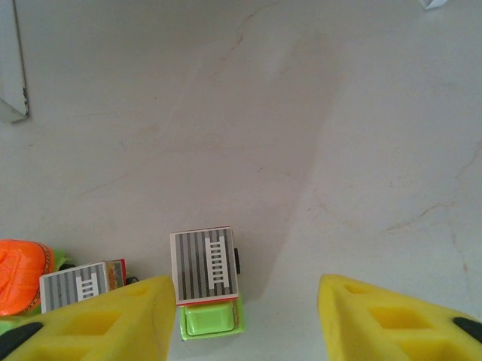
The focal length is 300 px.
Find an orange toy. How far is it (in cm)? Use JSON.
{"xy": [25, 261], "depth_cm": 12.0}
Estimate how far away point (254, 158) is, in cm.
17.2
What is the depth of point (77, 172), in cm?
16.6
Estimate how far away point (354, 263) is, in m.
0.156
